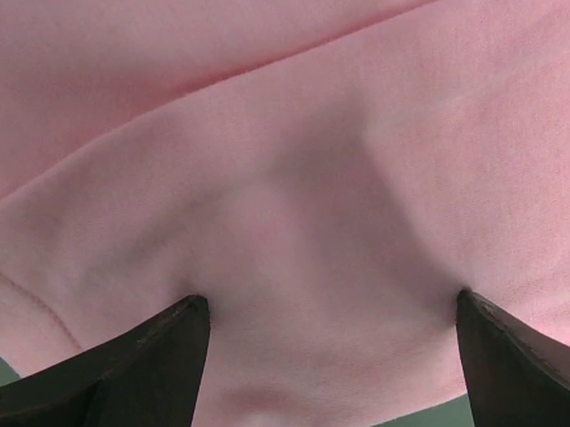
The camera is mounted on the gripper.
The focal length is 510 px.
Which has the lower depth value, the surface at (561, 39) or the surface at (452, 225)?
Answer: The surface at (561, 39).
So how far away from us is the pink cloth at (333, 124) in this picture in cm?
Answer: 12.3cm.
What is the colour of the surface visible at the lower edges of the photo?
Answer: Dull green
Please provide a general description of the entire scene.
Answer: A soft pink fabric with gentle folds and a seam or folded edge fills most of the view. Two dark gripper fingers reach in from the lower left and lower right corners. Small areas of a dull green surface are visible along the bottom.
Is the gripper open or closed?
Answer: The gripper is open, with its two fingers well apart.
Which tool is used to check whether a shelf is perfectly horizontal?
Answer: A spirit level
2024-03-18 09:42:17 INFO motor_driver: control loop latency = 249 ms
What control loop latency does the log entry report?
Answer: 249 ms
